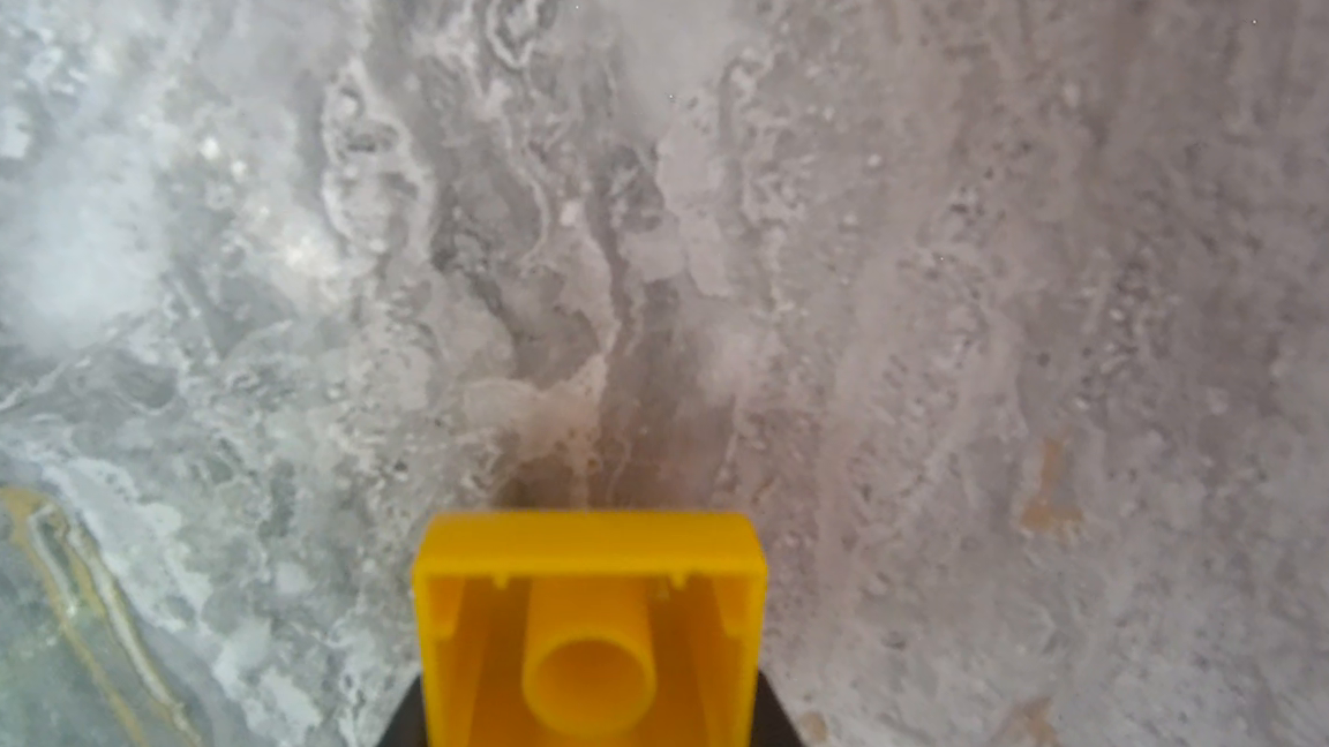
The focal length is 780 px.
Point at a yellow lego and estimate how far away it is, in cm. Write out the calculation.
Location: (586, 621)
Opposite edges: (429, 745), (748, 745)
Size in pixels = 748 - 429 = 319 px
Actual size ≈ 3.1 cm
Distance = focal length * actual size / size in pixels = 780 * 3.1 / 319 = 7.6 cm
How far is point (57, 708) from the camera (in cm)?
10.5
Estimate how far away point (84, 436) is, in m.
0.09
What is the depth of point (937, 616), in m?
0.11
